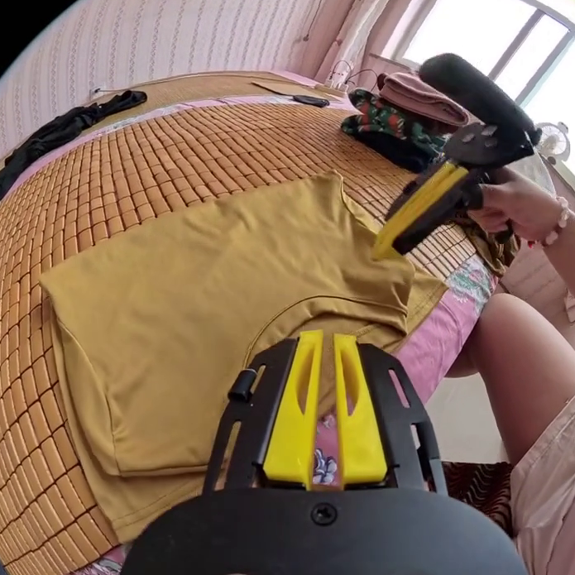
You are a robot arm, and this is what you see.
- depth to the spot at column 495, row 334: 316 mm
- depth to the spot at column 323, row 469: 169 mm
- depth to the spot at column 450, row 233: 450 mm
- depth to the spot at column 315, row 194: 398 mm
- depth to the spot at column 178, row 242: 289 mm
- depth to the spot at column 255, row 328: 238 mm
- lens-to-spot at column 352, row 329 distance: 255 mm
